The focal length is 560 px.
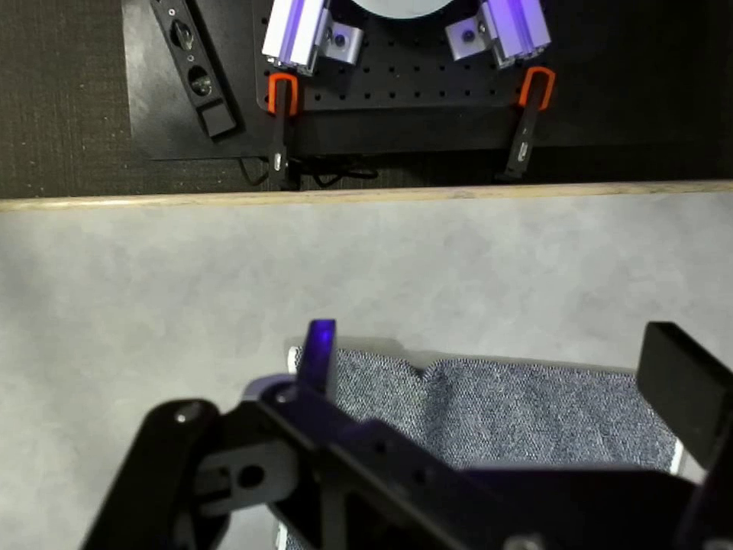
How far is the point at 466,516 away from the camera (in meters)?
0.073

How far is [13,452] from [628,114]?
2.459 feet

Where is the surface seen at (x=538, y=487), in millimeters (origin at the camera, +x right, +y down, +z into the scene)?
(28, 35, 90)

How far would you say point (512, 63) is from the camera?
56.4 centimetres

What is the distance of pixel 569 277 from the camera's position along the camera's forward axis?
1.863 feet

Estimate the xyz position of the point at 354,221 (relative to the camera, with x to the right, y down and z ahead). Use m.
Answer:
(-0.012, -0.055, 0.578)

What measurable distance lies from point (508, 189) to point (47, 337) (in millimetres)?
509

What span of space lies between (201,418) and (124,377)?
55.9 cm

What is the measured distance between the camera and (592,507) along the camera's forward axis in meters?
0.085

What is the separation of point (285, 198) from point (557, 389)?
13.46 inches

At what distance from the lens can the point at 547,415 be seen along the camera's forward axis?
56.7 cm

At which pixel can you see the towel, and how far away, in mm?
(524, 413), 565 mm

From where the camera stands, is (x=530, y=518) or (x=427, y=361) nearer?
(x=530, y=518)

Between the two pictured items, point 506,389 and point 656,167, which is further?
point 656,167

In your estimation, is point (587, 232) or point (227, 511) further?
point (587, 232)

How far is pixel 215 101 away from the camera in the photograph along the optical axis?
0.588 meters

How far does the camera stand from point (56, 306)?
607 millimetres

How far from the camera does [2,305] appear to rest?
610mm
